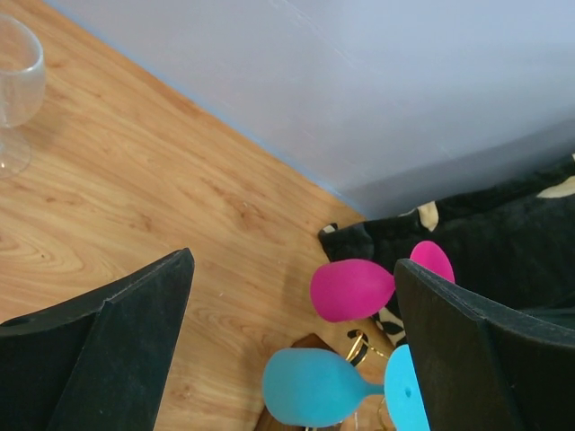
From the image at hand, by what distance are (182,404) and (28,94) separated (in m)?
0.372

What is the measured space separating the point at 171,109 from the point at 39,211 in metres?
0.257

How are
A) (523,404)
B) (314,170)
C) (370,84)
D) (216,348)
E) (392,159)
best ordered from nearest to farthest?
(523,404), (216,348), (370,84), (392,159), (314,170)

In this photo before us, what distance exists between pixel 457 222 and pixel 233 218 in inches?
14.55

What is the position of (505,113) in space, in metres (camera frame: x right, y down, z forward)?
(0.331, -0.164, 0.541)

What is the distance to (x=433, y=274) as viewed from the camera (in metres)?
0.120

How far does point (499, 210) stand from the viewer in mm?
547

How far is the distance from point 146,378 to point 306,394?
10.99 inches

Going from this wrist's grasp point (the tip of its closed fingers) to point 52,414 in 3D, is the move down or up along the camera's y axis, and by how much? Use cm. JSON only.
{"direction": "down", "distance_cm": 2.1}

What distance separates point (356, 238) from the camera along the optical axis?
2.135 feet

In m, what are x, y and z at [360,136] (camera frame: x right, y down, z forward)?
(0.120, -0.145, 0.623)

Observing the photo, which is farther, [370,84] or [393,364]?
[370,84]

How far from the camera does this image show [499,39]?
450 mm

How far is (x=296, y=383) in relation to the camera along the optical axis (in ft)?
1.179

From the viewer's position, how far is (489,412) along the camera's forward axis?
3.00 inches

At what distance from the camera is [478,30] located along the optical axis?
444 mm

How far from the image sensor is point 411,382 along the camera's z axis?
0.301 m

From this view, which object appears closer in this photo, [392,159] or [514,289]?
[514,289]

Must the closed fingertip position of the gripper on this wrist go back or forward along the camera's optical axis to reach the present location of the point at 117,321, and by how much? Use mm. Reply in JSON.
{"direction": "back", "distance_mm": 61}

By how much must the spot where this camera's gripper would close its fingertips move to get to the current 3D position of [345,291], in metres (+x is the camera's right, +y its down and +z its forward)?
(0.066, 0.072, 0.288)

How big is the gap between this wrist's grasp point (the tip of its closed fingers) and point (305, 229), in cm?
52.2

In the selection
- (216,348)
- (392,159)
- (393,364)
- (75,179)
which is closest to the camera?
(393,364)

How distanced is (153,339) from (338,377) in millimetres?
278

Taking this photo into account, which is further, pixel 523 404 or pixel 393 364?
pixel 393 364

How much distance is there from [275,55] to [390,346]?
578 millimetres

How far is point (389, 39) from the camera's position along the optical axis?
47.2cm

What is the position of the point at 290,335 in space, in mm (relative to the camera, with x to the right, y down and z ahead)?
(-4, 188, 565)
